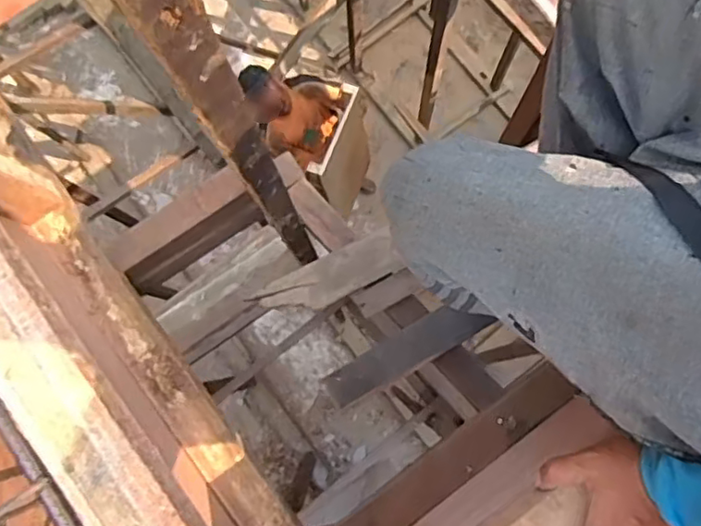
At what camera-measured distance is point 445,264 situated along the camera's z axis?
52.7 cm

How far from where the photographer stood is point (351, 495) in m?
2.29

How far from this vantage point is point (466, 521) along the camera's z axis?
2.580 ft

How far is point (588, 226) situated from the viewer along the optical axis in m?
0.48

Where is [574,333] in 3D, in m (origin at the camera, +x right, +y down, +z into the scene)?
(0.173, 0.054, 0.471)

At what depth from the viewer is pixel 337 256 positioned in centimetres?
93.3

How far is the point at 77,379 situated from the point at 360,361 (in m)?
0.42

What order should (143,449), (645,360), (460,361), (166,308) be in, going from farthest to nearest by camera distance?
1. (166,308)
2. (460,361)
3. (143,449)
4. (645,360)

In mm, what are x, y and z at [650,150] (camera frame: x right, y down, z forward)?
(267, -100, 533)

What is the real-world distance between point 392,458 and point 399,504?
1993 millimetres

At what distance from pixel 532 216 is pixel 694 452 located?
8.31 inches

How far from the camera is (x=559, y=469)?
528 mm

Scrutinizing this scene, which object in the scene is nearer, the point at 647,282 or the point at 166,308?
the point at 647,282

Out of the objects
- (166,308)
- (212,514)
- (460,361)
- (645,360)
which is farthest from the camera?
(166,308)

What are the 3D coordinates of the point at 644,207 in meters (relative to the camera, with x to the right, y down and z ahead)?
(0.239, -0.045, 0.492)

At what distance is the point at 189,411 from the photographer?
0.82 m

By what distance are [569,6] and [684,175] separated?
0.18m

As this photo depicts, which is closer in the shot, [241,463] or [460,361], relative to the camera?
[241,463]

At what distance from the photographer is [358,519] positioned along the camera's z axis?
88.4cm

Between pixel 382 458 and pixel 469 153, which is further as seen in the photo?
pixel 382 458

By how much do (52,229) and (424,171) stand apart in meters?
0.59

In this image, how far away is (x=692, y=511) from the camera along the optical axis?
446mm

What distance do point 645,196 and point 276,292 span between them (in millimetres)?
570
